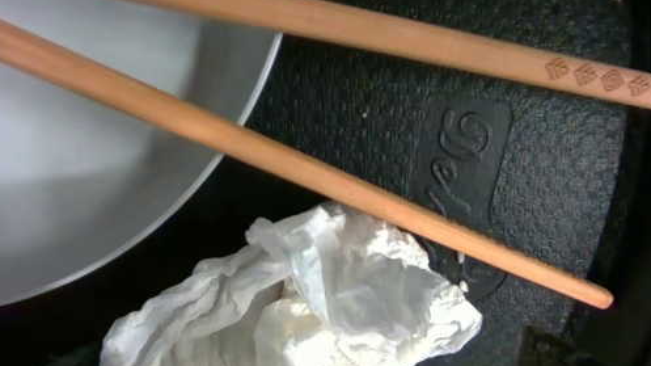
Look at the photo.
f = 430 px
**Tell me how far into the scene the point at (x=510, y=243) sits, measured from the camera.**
0.135 metres

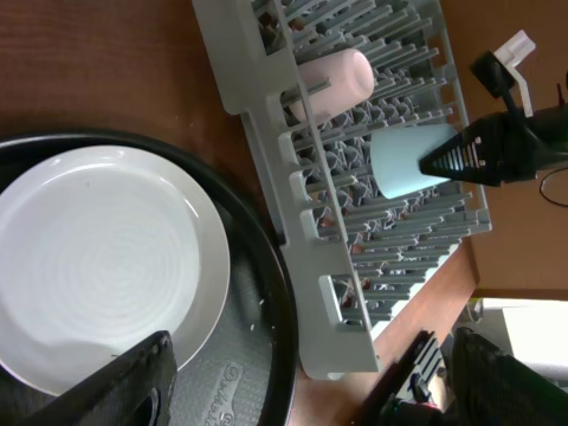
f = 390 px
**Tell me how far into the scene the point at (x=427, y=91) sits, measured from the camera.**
0.687 metres

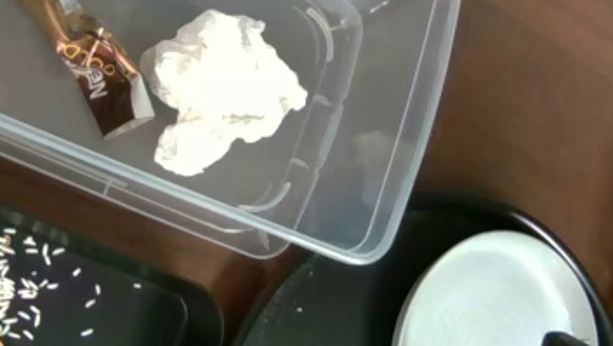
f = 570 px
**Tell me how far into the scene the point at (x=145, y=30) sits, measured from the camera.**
0.341 metres

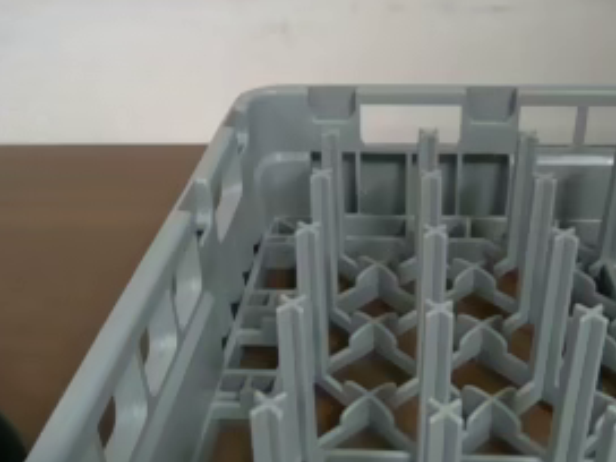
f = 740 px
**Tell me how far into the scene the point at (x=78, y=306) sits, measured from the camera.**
0.436 metres

